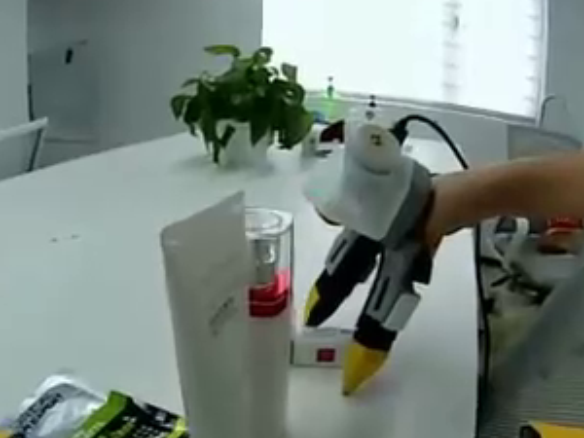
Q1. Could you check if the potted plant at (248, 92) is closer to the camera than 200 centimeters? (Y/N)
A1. Y

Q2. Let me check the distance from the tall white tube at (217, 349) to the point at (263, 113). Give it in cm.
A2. I'd say 91.3 centimeters.

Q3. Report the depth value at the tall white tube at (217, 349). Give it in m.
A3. The tall white tube at (217, 349) sits about 0.169 meters away.

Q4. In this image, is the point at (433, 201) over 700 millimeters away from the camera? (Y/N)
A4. N

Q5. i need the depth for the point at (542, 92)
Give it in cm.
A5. Approximately 199.3 centimeters.

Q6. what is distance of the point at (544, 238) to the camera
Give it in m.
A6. I'd estimate 1.527 meters.

